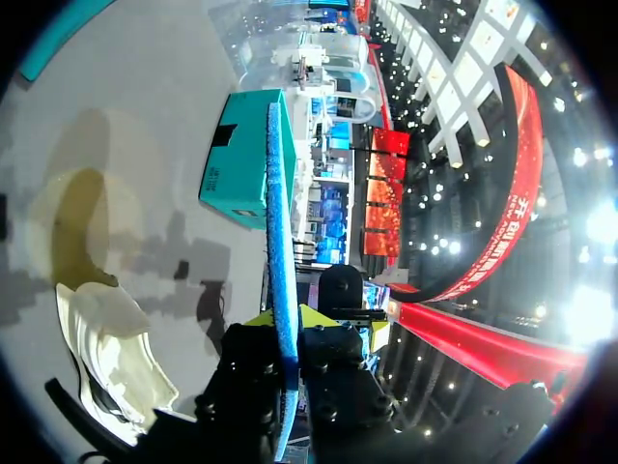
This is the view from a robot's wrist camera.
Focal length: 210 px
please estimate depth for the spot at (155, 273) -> 0.27 m
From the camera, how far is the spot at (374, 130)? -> 6.30 m
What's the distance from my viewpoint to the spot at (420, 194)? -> 6.05 m
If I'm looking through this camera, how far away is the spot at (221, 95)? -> 0.38 m
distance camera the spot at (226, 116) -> 0.41 m
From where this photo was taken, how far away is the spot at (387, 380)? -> 5.41 m
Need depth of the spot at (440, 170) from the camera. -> 4.92 m
